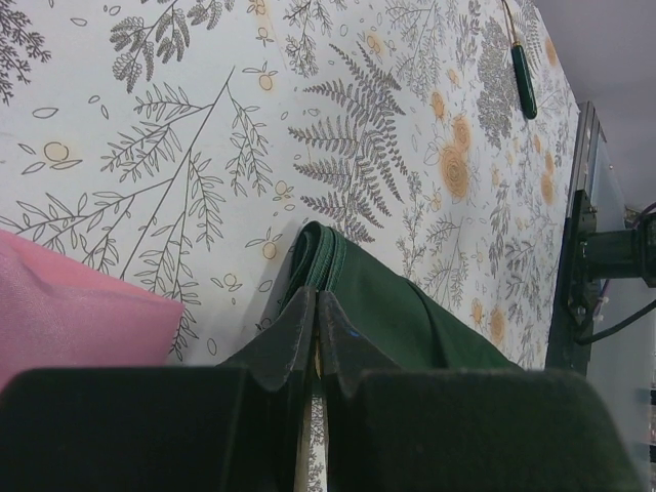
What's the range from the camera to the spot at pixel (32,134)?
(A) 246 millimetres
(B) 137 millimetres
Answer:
B
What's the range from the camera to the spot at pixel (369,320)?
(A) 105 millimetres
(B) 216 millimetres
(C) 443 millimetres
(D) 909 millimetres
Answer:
B
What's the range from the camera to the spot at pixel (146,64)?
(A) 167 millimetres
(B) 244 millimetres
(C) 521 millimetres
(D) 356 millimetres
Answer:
A
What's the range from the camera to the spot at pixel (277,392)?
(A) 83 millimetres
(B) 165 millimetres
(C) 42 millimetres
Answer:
C
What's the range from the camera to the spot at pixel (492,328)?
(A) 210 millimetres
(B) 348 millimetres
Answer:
B
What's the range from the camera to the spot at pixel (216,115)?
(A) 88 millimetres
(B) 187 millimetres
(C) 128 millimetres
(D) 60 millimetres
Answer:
B
